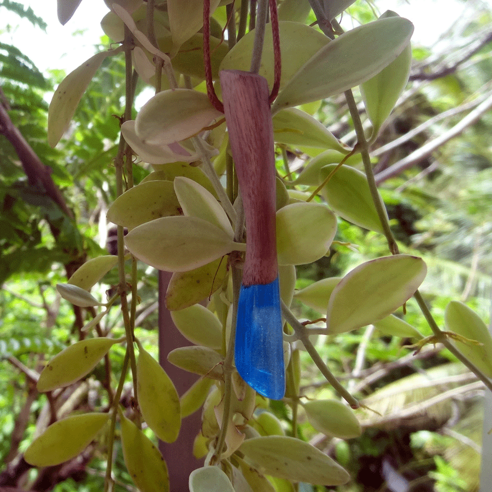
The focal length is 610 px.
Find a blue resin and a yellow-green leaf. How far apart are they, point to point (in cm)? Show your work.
Blue resin: at (261, 340), depth ≈ 13.1 cm
Yellow-green leaf: at (346, 61), depth ≈ 13.0 cm
Difference in the image plane ≈ 6.2 cm
Depth difference = 13.1 - 13.0 = 0.1 cm
Distance = sqrt(difference in the image plane^2 + depth difference^2) = sqrt(6.2^2 + 0.1^2) = 6.2 cm
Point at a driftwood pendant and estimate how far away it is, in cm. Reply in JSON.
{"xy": [258, 231], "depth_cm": 12.7}
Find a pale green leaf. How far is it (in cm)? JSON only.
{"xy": [386, 86], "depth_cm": 16.3}
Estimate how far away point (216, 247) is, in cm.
14.0
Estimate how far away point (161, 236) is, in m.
0.137
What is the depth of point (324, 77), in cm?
13.0
